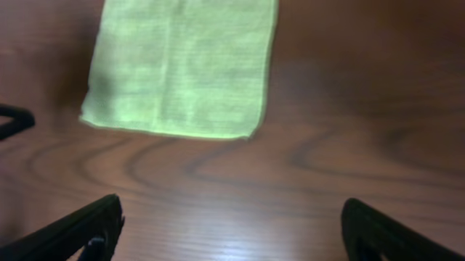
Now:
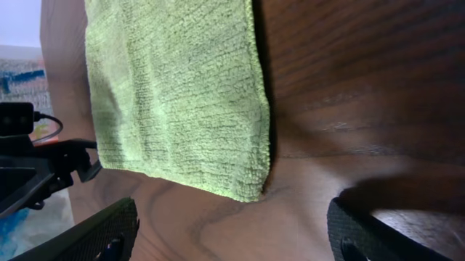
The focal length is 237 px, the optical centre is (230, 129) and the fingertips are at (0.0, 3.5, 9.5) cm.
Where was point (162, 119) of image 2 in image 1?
[190, 97]
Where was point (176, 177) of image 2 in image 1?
[191, 130]
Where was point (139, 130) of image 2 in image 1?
[161, 100]
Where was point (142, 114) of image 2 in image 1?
[167, 92]
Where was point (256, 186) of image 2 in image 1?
[253, 132]
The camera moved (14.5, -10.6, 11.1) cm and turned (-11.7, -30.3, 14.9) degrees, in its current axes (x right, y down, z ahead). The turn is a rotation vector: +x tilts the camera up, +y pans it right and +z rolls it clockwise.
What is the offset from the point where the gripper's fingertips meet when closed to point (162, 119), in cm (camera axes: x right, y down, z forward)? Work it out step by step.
Match in image 1: (190, 97)
Lens distortion: small
With the camera's turn undone = (190, 97) rotated by (11.7, 30.3, -14.9) degrees = (305, 38)
Parallax in x = 305 − 162 = 143 px
Pixels from centre = 305 − 230 = 75 px
Depth = (focal length × move right − pixels from centre × move ahead) / parallax = (237 × 14.5 − 75 × 11.1) / 143 = (3436.5 − 832.5) / 143 = 2604 / 143 = 18.2 cm
Right of the camera = (x − centre x) × depth / focal length = (162 − 230) × 18.2 / 237 = -5.2 cm
Down from the camera = (y − centre y) × depth / focal length = (119 − 129) × 18.2 / 237 = -0.8 cm
From the fingertips = (right, down, depth) − fingertips = (-5.2, -0.8, 18.2) − (0.0, 3.5, 9.5) = (-5.2, -4.3, 8.7) cm
Between the fingers? no
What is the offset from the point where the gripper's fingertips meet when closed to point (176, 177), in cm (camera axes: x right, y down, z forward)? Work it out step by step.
Match in image 1: (191, 130)
Lens distortion: small
With the camera's turn undone = (191, 130) rotated by (11.7, 30.3, -14.9) degrees = (315, 72)
Parallax in x = 315 − 176 = 139 px
Pixels from centre = 315 − 230 = 85 px
Depth = (focal length × move right − pixels from centre × move ahead) / parallax = (237 × 14.5 − 85 × 11.1) / 139 = (3436.5 − 943.5) / 139 = 2493 / 139 = 17.9 cm
Right of the camera = (x − centre x) × depth / focal length = (176 − 230) × 17.9 / 237 = -4.1 cm
Down from the camera = (y − centre y) × depth / focal length = (177 − 129) × 17.9 / 237 = 3.6 cm
From the fingertips = (right, down, depth) − fingertips = (-4.1, 3.6, 17.9) − (0.0, 3.5, 9.5) = (-4.1, 0.1, 8.4) cm
Between the fingers? no
